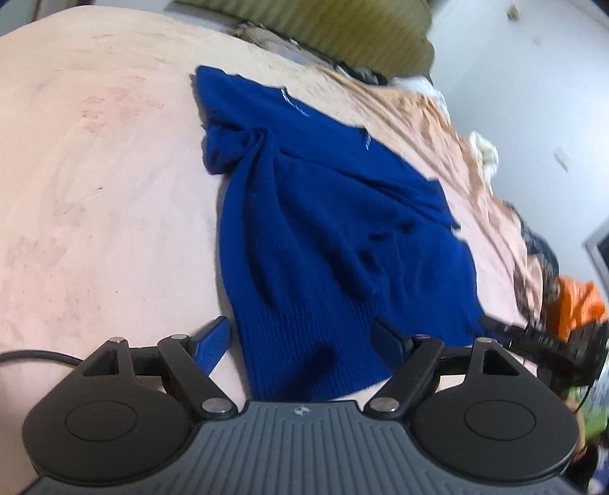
In the real scene, the spot at pixel x=158, y=146 and the spot at pixel x=443, y=275 are separated by 13 inches, point to point.
In the real scene, the spot at pixel x=350, y=116 and the spot at pixel x=510, y=163 are separated by 77 inches, point to point.
In the real scene, the spot at pixel x=326, y=78 and the spot at pixel x=327, y=34 are separated by 37 inches, point to point.
In camera coordinates, the spot at pixel x=510, y=163 has a depth of 67 inches.
When the spot at pixel x=158, y=146 and the spot at pixel x=388, y=28 are compared by camera distance, the farther is the spot at pixel x=388, y=28.
In this image, the depth of the spot at pixel x=350, y=116 is roughly 21 inches.
Along the viewing axis, the spot at pixel x=327, y=34 lies beyond the spot at pixel x=326, y=78 by 23 inches.
